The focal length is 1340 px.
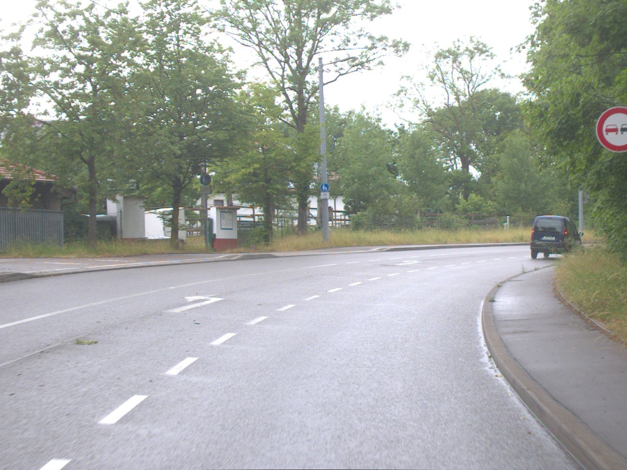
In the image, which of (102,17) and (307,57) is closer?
(102,17)

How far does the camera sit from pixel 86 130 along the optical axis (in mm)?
39530

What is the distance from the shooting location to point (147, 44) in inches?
1589

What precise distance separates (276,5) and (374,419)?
53347 millimetres

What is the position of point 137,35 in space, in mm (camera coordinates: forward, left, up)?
(41257, 5416, 6103)

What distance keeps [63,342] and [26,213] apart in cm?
2788

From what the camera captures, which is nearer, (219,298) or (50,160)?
(219,298)

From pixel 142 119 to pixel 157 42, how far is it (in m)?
2.64

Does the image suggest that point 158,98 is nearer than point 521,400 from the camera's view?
No

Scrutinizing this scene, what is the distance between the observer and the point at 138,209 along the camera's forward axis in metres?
50.3

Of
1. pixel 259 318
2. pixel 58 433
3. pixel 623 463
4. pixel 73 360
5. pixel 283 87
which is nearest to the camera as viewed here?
pixel 623 463

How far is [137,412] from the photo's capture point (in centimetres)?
1042

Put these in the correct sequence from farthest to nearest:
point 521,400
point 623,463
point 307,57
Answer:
point 307,57 → point 521,400 → point 623,463

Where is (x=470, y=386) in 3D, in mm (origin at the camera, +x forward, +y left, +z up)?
(12464, -1456, -1395)

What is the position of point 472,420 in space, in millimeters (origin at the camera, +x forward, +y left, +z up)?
(10433, -1236, -1431)

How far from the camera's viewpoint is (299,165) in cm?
5950

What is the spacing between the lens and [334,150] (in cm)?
6328

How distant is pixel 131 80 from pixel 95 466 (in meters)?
33.3

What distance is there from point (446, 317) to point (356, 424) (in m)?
11.7

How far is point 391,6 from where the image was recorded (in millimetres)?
66375

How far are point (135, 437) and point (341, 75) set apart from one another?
6038cm

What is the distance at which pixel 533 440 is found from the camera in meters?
9.35

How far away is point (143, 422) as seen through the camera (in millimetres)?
9834
